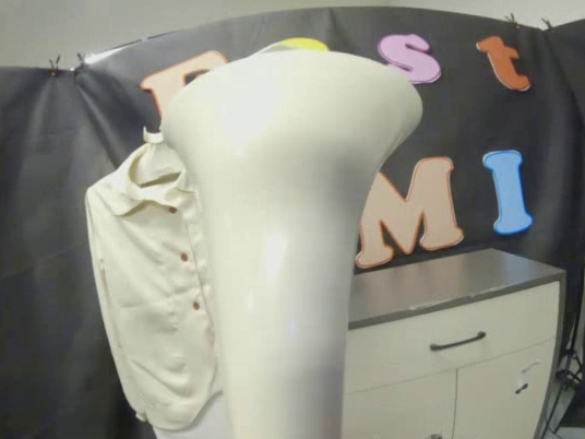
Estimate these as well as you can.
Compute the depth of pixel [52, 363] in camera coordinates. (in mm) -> The range from the camera to pixel [52, 363] is 297 mm.
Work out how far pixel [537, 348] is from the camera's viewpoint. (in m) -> In this image, the depth of pixel [537, 348] is roughly 0.265 m.
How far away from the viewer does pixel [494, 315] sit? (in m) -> The z-distance from the camera to pixel [494, 315] is 0.262 m.
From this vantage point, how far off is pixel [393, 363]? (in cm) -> The distance between the lens and pixel [393, 363] is 26.4 cm.
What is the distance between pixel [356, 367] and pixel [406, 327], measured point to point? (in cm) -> From pixel [356, 367] to pixel [406, 327] it is 5.7 cm.
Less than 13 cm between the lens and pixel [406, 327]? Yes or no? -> no
